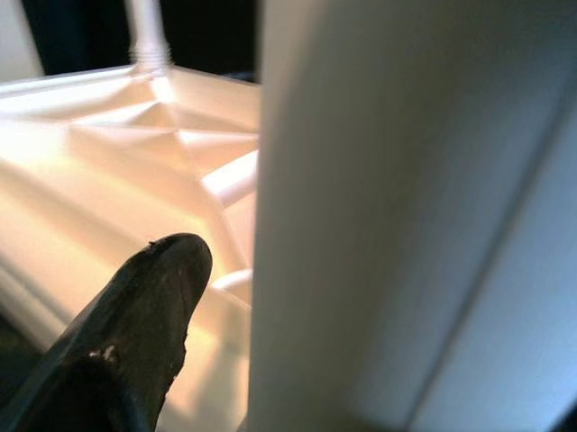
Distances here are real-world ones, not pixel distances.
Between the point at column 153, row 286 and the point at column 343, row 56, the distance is 55 millimetres.
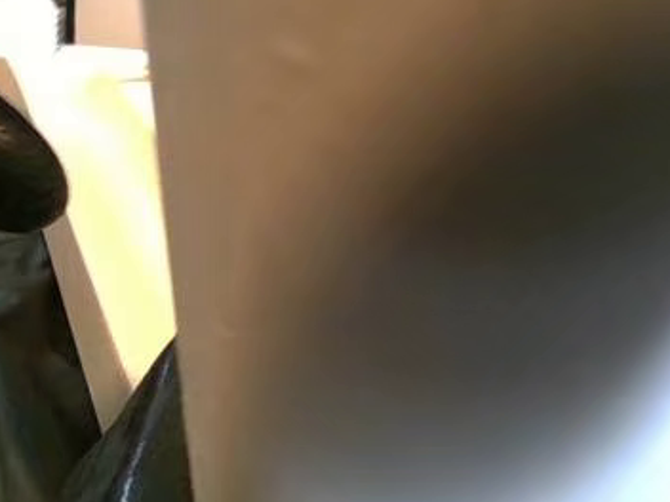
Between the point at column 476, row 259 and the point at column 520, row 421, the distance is 13 millimetres.
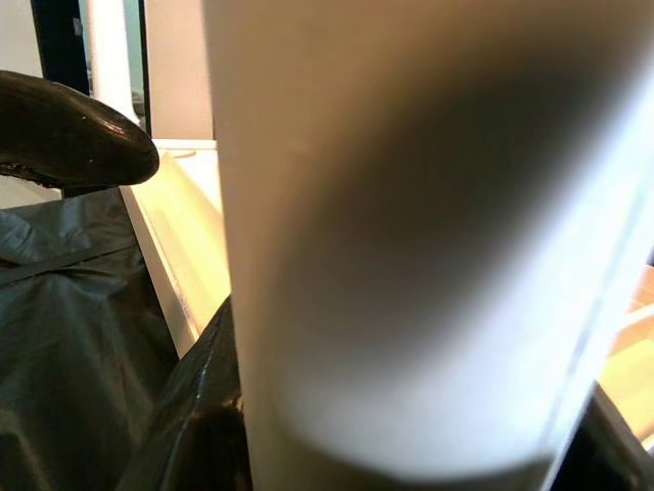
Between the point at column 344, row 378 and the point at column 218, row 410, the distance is 21 millimetres.
